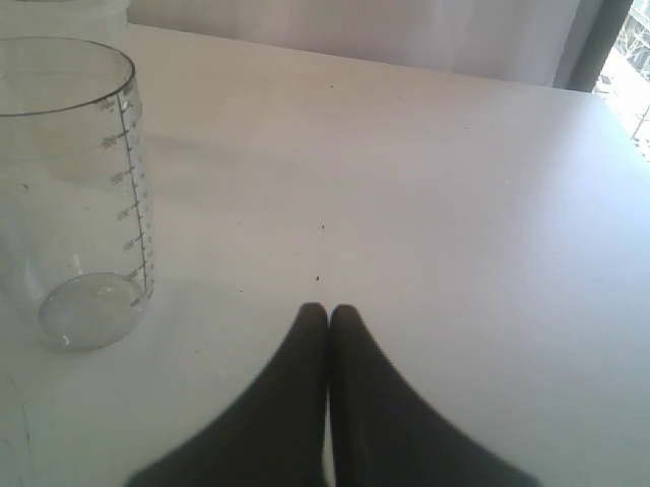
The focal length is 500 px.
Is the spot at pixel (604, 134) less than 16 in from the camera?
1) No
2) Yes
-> 1)
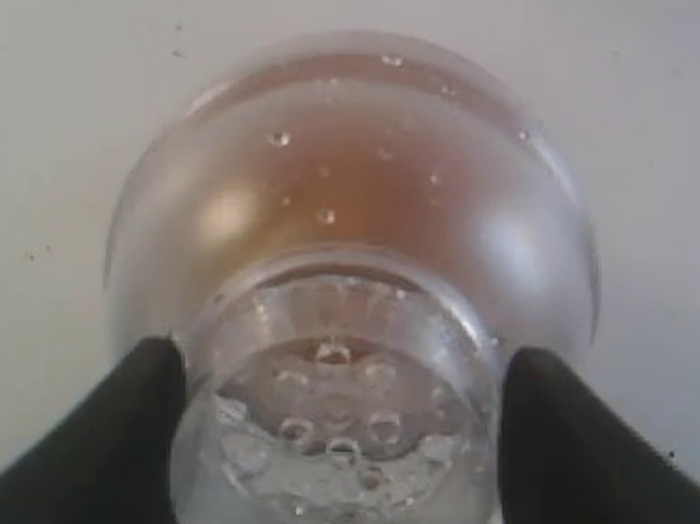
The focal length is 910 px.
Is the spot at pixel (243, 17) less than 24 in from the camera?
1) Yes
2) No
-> 1)
